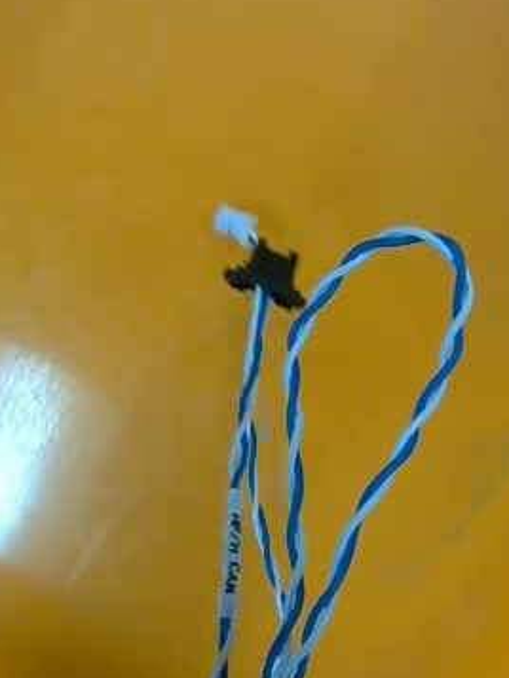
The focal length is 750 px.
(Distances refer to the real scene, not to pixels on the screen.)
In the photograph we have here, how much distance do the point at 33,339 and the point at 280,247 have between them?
61 mm

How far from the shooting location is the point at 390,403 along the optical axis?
175mm

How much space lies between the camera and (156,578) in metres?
0.192

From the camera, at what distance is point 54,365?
0.178 meters

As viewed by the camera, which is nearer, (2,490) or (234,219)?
(234,219)

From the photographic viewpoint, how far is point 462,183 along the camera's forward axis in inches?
6.35

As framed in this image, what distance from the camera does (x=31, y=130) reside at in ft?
0.538

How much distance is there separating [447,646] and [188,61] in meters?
0.156

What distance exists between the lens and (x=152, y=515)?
0.187m

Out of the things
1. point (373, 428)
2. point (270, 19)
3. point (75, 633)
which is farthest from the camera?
point (75, 633)

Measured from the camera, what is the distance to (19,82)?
0.162m

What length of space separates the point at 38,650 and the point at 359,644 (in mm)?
90

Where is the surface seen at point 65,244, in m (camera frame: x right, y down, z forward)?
(-0.042, -0.021, 0.170)

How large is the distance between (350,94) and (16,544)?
13.6 centimetres

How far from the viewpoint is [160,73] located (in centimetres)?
16.0

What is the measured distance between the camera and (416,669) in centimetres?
19.5

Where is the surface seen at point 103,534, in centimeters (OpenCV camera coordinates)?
(-3.9, 5.1, 19.0)

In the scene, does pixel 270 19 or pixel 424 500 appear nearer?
pixel 270 19

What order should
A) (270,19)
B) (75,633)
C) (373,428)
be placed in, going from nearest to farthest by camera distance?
(270,19) → (373,428) → (75,633)

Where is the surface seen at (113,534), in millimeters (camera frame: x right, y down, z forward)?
(-37, 51, 189)

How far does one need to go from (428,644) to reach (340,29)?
150 millimetres

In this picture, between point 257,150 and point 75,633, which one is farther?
point 75,633
